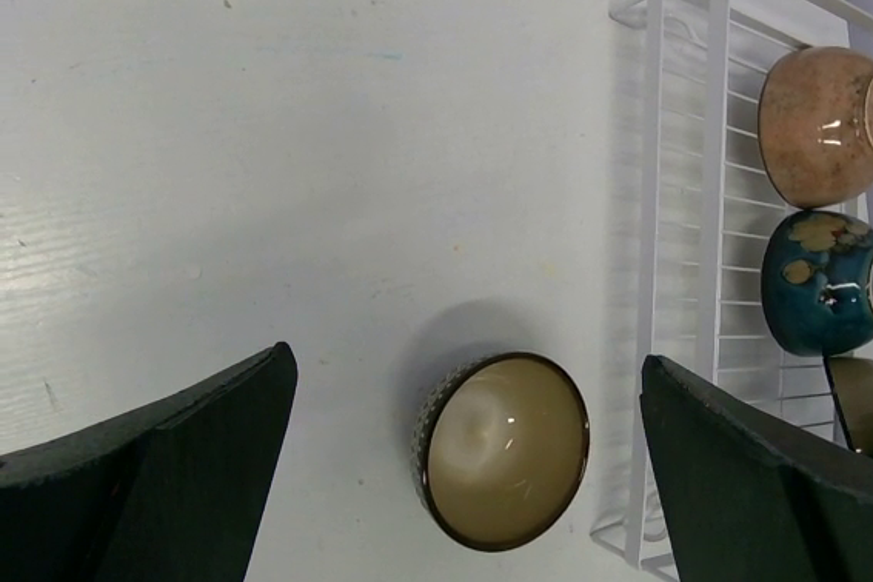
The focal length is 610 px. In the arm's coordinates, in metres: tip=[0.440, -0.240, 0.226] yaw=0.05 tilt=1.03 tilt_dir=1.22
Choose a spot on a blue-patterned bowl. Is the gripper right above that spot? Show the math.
Blue-patterned bowl: at (833, 280)
Where the gripper would land: (272, 334)
Error right in the picture ≈ 0.372 m
Error up in the picture ≈ 0.039 m
Picture right, in the arm's axes = (cos(yaw), sin(yaw)) = (cos(0.05), sin(0.05)) = (0.999, 0.050)
Picture up, in the arm's axes = (-sin(yaw), cos(yaw)) = (-0.050, 0.999)
Move = error right · picture right + error up · picture up = 0.372 · (0.999, 0.050) + 0.039 · (-0.050, 0.999) = (0.370, 0.058) m
New position = tip + move = (0.440, -0.240) + (0.370, 0.058) = (0.810, -0.182) m
Distance to move = √(0.370² + 0.058²) = 0.375 m
Lined up (within 0.02 m)? 0.375 ≥ 0.02, so no
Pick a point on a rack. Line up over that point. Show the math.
Rack: at (713, 208)
Where the gripper would land: (272, 334)
Error right in the picture ≈ 0.226 m
Error up in the picture ≈ 0.076 m
Picture right, in the arm's axes = (cos(yaw), sin(yaw)) = (cos(0.05), sin(0.05)) = (0.999, 0.050)
Picture up, in the arm's axes = (-sin(yaw), cos(yaw)) = (-0.050, 0.999)
Move = error right · picture right + error up · picture up = 0.226 · (0.999, 0.050) + 0.076 · (-0.050, 0.999) = (0.222, 0.087) m
New position = tip + move = (0.440, -0.240) + (0.222, 0.087) = (0.662, -0.153) m
Distance to move = √(0.222² + 0.087²) = 0.238 m
Lined up before moving (within 0.02 m)? 0.238 ≥ 0.02, so no
